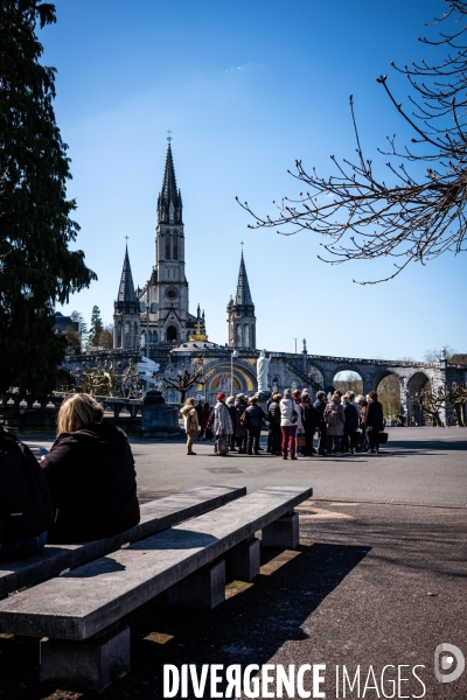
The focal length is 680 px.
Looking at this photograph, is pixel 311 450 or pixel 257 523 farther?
pixel 311 450

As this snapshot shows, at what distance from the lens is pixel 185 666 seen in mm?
3236

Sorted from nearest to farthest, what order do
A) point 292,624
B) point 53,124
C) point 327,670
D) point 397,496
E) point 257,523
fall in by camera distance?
point 327,670
point 292,624
point 257,523
point 397,496
point 53,124

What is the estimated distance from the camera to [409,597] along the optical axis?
169 inches

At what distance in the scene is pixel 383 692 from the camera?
3.00 metres

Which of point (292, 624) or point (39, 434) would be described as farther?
point (39, 434)

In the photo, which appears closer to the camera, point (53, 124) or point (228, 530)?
point (228, 530)

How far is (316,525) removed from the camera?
22.4 ft

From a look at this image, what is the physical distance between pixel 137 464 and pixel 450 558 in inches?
324

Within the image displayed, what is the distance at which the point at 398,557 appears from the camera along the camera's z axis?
5.37 m

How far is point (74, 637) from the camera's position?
8.62ft

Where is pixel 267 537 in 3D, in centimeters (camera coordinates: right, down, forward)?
(30, 161, 585)

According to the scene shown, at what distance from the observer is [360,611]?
4.04 m

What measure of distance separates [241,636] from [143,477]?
714 centimetres

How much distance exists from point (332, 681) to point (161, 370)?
76623mm

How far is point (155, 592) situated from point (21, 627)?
0.68m

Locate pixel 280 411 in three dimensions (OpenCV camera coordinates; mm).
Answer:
(1060, 1374, 15234)

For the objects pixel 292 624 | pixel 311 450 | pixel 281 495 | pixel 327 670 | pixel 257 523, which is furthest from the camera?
pixel 311 450

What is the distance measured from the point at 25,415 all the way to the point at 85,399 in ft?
66.7

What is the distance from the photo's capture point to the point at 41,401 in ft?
74.9

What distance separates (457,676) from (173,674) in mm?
1321

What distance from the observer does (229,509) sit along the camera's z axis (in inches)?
204

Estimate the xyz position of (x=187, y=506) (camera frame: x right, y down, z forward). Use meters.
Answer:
(-0.36, 1.21, 5.25)
